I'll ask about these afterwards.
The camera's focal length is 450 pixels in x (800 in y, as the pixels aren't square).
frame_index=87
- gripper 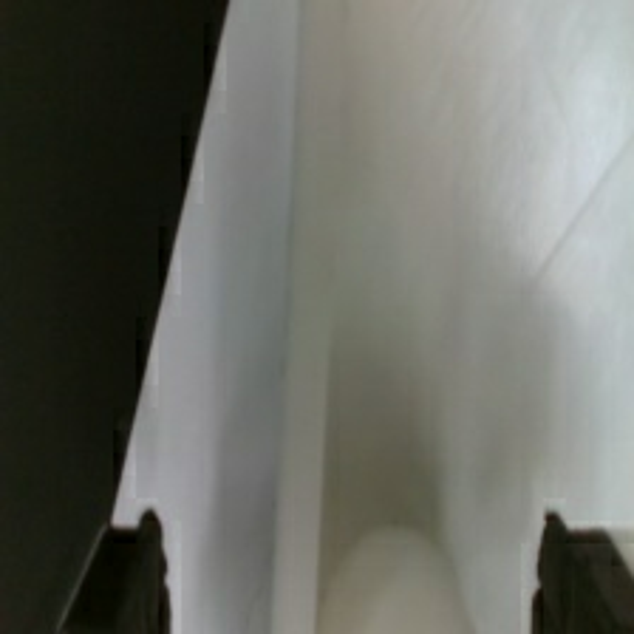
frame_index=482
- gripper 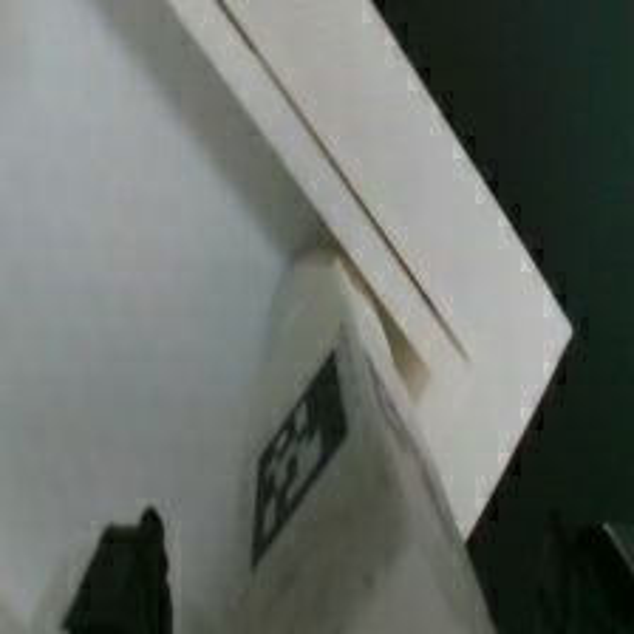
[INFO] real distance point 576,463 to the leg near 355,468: 5 in
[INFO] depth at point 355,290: 4 in
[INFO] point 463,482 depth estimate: 5 in
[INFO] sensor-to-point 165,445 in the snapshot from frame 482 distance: 6 in
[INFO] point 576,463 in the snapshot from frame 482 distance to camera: 6 in
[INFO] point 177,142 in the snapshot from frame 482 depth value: 5 in
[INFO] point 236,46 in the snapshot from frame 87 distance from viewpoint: 4 in
